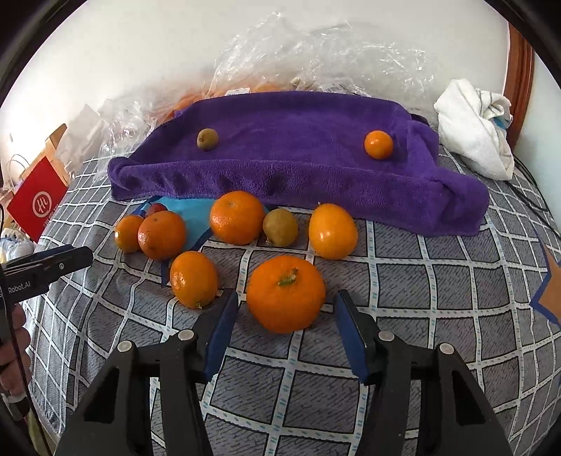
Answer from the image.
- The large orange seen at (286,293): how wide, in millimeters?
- 40 millimeters
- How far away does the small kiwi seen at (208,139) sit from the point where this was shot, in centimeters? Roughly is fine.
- 22 centimeters
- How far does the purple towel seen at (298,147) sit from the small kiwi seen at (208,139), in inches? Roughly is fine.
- 4 inches
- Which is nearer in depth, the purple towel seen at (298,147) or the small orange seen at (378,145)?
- the small orange
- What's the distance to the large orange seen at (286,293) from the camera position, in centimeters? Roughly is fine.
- 10 centimeters
